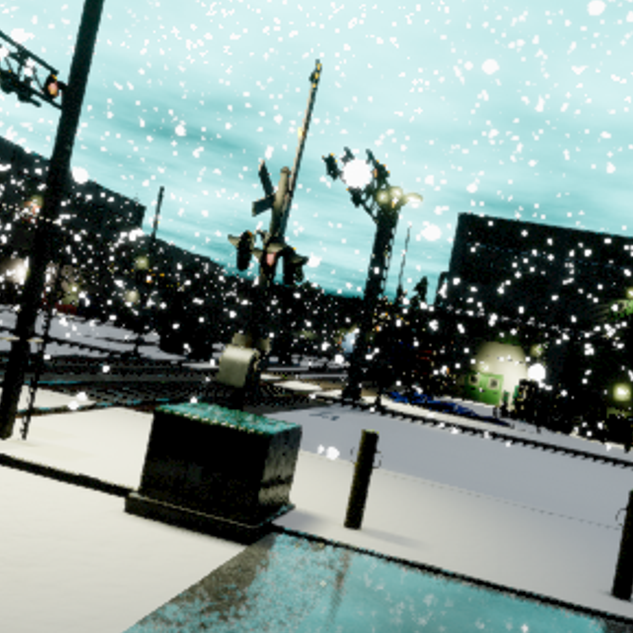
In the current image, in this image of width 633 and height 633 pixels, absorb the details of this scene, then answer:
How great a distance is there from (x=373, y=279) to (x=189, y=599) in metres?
25.3

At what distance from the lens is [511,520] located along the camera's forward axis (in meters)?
10.5

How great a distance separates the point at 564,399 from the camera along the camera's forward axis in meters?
39.3

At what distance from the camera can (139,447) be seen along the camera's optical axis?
35.0ft

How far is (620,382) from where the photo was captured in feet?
127

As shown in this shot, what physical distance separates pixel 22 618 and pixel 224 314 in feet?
141

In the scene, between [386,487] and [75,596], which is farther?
[386,487]

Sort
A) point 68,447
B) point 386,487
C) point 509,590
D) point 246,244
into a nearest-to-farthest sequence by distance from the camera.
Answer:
1. point 509,590
2. point 68,447
3. point 386,487
4. point 246,244

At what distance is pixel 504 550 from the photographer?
337 inches

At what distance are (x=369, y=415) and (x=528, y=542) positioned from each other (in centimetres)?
1771

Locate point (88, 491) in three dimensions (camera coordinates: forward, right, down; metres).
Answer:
(8.28, -2.64, 2.07)

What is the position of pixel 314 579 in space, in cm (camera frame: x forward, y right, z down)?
(643, -1, 243)

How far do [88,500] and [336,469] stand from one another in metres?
5.06

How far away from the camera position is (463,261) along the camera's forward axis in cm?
5736

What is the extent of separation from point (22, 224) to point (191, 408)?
63.7 m

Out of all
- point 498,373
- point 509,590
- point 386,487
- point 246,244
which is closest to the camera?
point 509,590

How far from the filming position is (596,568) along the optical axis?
28.1 feet

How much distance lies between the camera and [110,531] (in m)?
7.00

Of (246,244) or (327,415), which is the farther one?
(327,415)

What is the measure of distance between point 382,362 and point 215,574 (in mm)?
22777

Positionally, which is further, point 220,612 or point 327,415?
point 327,415

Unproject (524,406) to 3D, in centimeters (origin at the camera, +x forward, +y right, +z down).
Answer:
(4302, 1302, 568)

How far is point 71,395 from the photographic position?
15.7 metres
